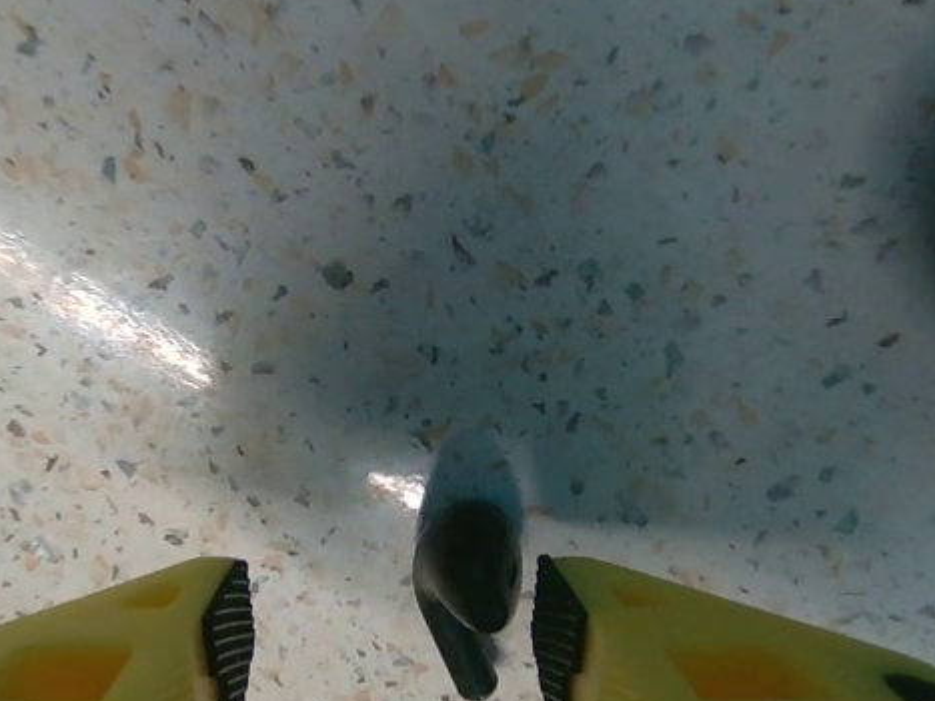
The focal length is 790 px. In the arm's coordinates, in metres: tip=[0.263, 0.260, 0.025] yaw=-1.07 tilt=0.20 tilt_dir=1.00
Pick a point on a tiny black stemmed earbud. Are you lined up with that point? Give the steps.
Tiny black stemmed earbud: at (467, 575)
Spot straight below the gripper: (400, 527)
Gap right in the image ≈ 0.010 m
Gap up in the image ≈ 0.001 m
Image right, in the arm's axes = (cos(yaw), sin(yaw)) = (cos(-1.07), sin(-1.07)) = (0.480, -0.877)
Image up, in the arm's axes = (-sin(yaw), cos(yaw)) = (0.877, 0.480)
Move = gap right × image right + gap up × image up = 0.010 × (0.480, -0.877) + 0.001 × (0.877, 0.480) = (0.006, -0.008) m
Target = tip + move = (0.263, 0.260) + (0.006, -0.008) = (0.269, 0.252) m
Distance to move = √(0.006² + (-0.008)²) = 0.010 m
Lined up (within 0.02 m)? 0.010 < 0.02, so yes
